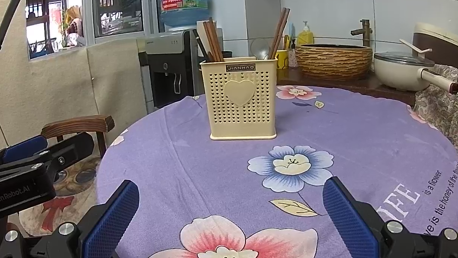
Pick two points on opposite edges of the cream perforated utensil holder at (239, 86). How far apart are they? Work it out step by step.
Physical span: about 12.9 cm
Opposite edges: (206, 98), (274, 98)
Span in the image = 274 - 206 = 68 px
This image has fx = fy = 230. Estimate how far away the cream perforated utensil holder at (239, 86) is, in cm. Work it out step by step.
Depth = focal length * physical span / span in the image = 230 * 12.9 / 68 = 43.6 cm
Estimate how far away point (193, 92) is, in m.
1.099
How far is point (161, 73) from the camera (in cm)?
119.9
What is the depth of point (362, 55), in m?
0.838
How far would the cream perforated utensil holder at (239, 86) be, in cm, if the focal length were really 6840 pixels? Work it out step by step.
Depth = focal length * physical span / span in the image = 6840 * 12.9 / 68 = 1297.6 cm
